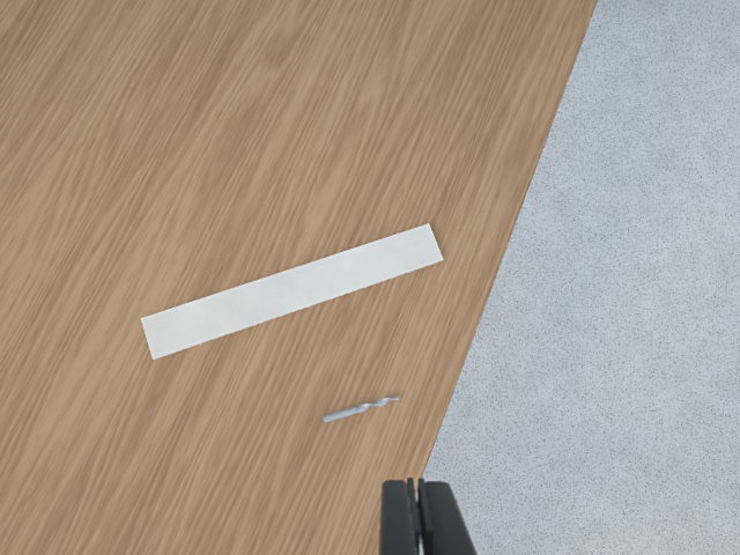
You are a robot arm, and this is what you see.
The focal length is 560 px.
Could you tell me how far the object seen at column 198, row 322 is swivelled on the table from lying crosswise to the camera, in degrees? 20 deg
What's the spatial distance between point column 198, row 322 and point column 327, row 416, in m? 0.127 m
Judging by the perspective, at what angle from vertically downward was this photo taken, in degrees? 13 deg
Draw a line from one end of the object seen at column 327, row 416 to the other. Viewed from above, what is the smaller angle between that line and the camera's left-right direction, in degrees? 16 deg
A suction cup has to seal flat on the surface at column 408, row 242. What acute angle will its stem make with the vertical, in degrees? 0 deg
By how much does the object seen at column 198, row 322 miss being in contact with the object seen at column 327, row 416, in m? 0.086 m
